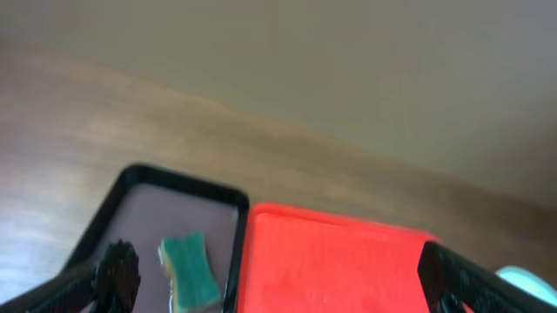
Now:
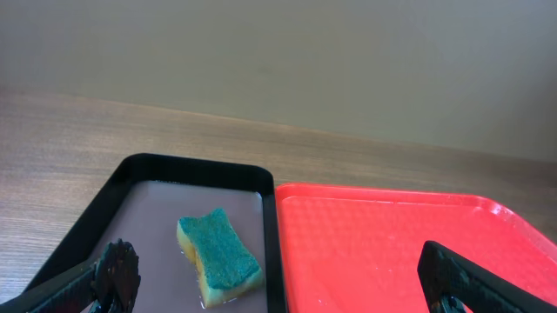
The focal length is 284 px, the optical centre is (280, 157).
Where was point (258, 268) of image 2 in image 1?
[219, 293]
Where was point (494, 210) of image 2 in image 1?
hidden
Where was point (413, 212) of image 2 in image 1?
[365, 242]
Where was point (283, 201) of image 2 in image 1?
[256, 219]
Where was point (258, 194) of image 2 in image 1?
[236, 209]
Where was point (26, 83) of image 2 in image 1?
[31, 38]
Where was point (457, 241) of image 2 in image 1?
[390, 275]
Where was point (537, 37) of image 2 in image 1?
[538, 93]
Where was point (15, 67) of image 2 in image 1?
[19, 22]
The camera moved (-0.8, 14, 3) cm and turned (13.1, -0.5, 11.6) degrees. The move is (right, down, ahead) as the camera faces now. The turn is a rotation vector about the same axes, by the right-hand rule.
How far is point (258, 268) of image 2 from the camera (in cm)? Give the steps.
Match in image 1: (219, 293)
Lens distortion: small
Corrected for the turn = (219, 293) rotated by (-13.1, 0.5, -11.6) degrees = (252, 395)
Disparity in y = 395 - 268 = 127 px
Pixels from centre = 395 - 157 = 238 px
Depth = (focal length * move down - pixels from centre * move ahead) / disparity = (284 * 14 - 238 * 3) / 127 = (3976 - 714) / 127 = 3262 / 127 = 25.7 cm
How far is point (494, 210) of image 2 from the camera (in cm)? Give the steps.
Match in image 1: hidden, so can't triangulate
Depth by eye ~ 46.0 cm
